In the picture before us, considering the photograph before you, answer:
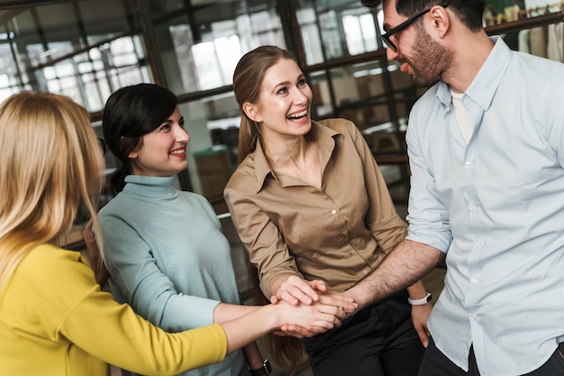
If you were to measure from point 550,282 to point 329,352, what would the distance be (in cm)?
82

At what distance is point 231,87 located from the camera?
3188 millimetres

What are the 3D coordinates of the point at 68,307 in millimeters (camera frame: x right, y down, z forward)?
(-442, 247, 1316)

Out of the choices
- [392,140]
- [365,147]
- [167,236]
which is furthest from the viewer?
[392,140]

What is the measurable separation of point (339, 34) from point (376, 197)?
4.99 feet

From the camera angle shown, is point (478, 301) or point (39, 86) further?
point (39, 86)

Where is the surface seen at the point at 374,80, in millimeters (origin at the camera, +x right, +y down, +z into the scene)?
(496, -576, 3410)

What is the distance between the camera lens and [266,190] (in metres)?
2.06

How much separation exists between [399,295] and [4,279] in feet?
4.23

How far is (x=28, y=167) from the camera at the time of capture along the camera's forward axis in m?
1.34

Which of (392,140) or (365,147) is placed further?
(392,140)

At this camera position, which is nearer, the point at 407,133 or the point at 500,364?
the point at 500,364

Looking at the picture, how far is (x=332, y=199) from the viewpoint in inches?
80.6

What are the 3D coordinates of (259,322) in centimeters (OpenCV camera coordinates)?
(-6, 36, 171)

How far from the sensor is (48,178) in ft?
4.45

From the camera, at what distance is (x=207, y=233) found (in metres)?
1.91

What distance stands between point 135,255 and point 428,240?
0.85 m

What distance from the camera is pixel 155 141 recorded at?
1883 mm

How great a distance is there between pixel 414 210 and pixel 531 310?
469 mm

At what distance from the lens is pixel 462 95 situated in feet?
5.58

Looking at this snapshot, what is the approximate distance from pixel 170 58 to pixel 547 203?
1.99 m

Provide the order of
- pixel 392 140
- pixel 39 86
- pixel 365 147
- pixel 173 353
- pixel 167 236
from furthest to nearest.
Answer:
pixel 392 140, pixel 39 86, pixel 365 147, pixel 167 236, pixel 173 353

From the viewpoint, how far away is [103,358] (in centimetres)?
138
